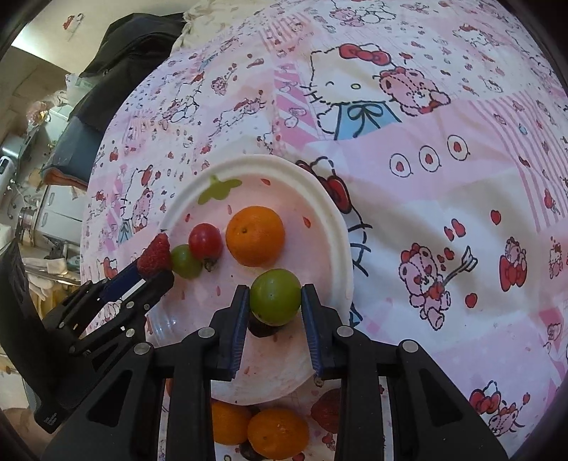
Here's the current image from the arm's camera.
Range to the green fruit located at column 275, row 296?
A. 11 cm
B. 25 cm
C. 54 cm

A.

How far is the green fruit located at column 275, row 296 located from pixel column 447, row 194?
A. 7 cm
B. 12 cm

B.

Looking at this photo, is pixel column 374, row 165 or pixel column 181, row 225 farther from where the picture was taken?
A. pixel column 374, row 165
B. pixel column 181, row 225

B.

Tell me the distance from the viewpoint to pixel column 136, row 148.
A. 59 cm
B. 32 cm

B.

